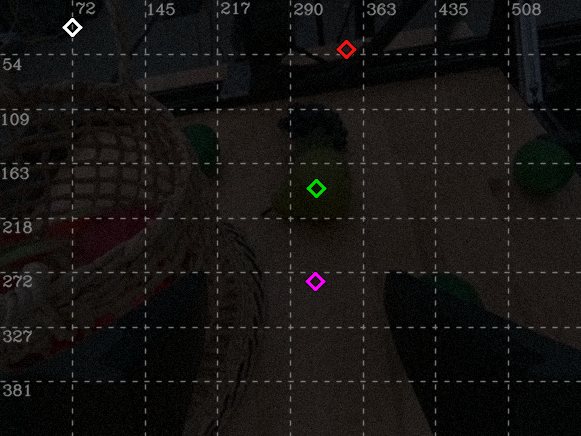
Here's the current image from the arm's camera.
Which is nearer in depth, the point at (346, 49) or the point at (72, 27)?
point at (346, 49)

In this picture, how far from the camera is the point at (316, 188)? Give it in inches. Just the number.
17

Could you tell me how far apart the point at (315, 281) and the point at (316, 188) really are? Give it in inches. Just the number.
4

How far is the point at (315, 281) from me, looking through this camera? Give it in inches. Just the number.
16

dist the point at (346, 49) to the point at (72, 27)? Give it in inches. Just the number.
178

